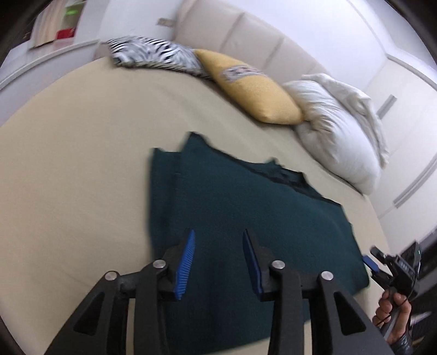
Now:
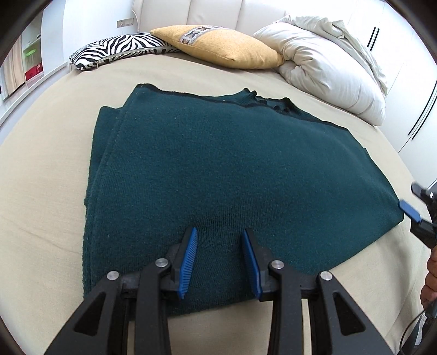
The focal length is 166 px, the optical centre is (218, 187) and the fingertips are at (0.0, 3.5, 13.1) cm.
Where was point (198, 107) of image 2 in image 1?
[239, 172]
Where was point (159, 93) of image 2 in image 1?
[210, 150]
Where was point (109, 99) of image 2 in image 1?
[156, 131]
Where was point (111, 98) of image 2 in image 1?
[157, 130]
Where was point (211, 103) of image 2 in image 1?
[250, 172]
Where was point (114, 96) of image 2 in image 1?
[160, 128]
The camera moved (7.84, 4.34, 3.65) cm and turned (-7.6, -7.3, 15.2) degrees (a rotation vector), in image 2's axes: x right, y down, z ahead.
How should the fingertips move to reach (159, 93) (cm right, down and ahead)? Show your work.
In image 1: (210, 150)
Lens distortion: too large to triangulate
Estimated depth ≈ 19.5 cm
Right of the camera ≈ -8.3 cm
Down from the camera ≈ -13.1 cm
Offset = (right, down, depth) − fingertips = (-8.3, -13.1, 19.5) − (0.0, 3.5, 13.1) = (-8.3, -16.6, 6.4) cm
Between the fingers? no
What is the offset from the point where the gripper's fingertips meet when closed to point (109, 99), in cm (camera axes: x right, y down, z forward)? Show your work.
In image 1: (156, 131)
Lens distortion: too large to triangulate
Estimated depth ≈ 18.7 cm
Right of the camera ≈ -16.6 cm
Down from the camera ≈ -13.4 cm
Offset = (right, down, depth) − fingertips = (-16.6, -13.4, 18.7) − (0.0, 3.5, 13.1) = (-16.6, -16.9, 5.6) cm
Between the fingers? no
